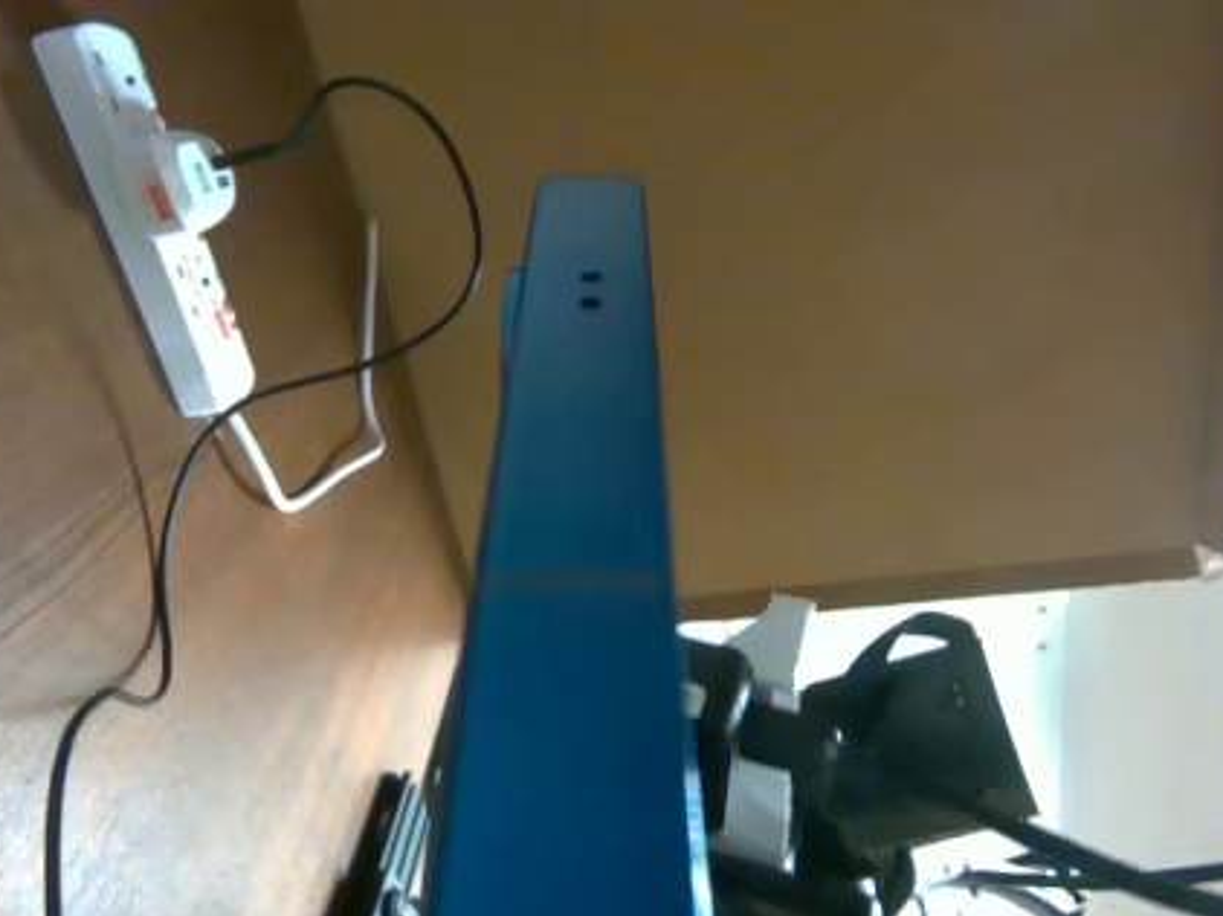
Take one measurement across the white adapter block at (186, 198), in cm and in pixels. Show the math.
True size ≈ 7.0 cm
Edges: (109, 231), (232, 180)
Size in the image = √((232 - 109)² + (231 - 180)²) = 133 px
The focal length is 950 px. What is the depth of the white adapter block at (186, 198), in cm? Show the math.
Depth = focal length · true size / size in the image = 950 · 7.0 / 133 = 50.0 cm
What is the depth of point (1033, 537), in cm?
98.1
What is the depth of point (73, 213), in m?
0.474
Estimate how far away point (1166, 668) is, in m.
2.935
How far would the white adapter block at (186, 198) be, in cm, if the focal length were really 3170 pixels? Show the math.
Depth = focal length · true size / size in the image = 3170 · 7.0 / 133 = 166.8 cm
